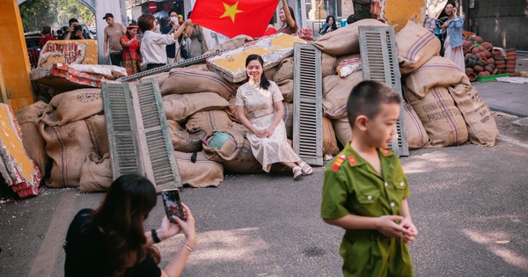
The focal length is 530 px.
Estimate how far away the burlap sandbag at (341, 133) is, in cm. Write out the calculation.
Opposite edges: (338, 119), (345, 145)
Actual size ≈ 33.0 cm
Apparent size = √((345 - 338)² + (145 - 119)²) = 27 px
Depth = focal length × actual size / apparent size = 530 × 33.0 / 27 = 647.8 cm
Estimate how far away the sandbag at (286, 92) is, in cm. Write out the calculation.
Opposite edges: (287, 79), (287, 102)
Actual size ≈ 29.0 cm
Apparent size = 102 - 79 = 23 px
Depth = focal length × actual size / apparent size = 530 × 29.0 / 23 = 668.3 cm
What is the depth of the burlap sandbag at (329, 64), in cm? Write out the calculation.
Opposite edges: (324, 52), (324, 77)
Actual size ≈ 33.1 cm
Apparent size = 77 - 52 = 25 px
Depth = focal length × actual size / apparent size = 530 × 33.1 / 25 = 701.7 cm
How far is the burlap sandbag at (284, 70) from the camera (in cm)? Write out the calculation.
Opposite edges: (293, 57), (277, 83)
Actual size ≈ 40.0 cm
Apparent size = √((293 - 277)² + (83 - 57)²) = 31 px
Depth = focal length × actual size / apparent size = 530 × 40.0 / 31 = 683.9 cm
